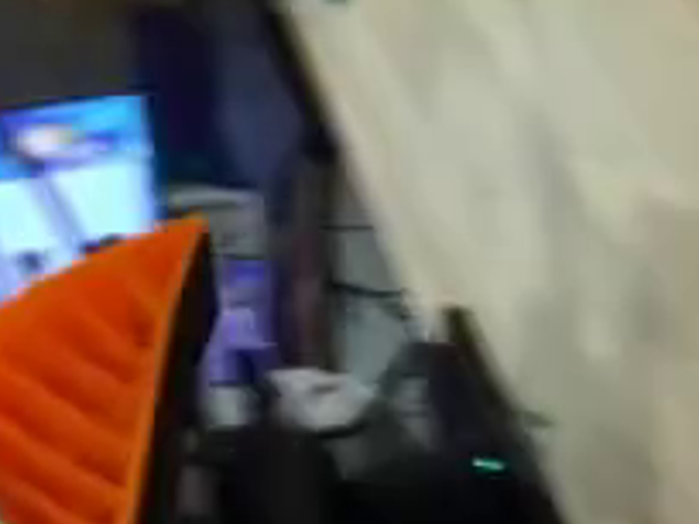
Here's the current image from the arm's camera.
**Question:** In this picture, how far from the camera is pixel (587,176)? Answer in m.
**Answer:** 0.422 metres.

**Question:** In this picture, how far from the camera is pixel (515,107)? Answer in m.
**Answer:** 0.487 metres.

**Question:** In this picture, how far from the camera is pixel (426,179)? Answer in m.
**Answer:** 0.637 metres.

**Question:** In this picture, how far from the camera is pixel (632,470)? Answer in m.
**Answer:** 0.420 metres.

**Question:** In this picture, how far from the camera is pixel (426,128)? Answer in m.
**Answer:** 0.623 metres.

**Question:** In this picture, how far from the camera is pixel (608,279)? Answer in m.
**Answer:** 0.418 metres.

